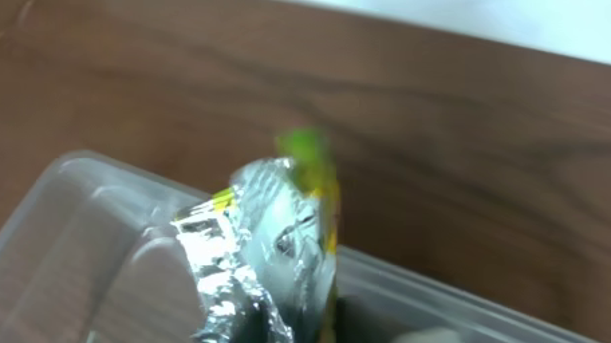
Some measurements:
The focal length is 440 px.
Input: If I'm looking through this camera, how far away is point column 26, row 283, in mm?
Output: About 240 mm
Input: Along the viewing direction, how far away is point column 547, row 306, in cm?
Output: About 26.9 cm
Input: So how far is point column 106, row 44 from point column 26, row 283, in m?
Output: About 0.264 m
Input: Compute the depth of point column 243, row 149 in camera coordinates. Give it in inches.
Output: About 13.7 in
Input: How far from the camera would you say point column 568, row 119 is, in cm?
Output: About 31.8 cm
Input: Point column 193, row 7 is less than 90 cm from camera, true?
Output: Yes
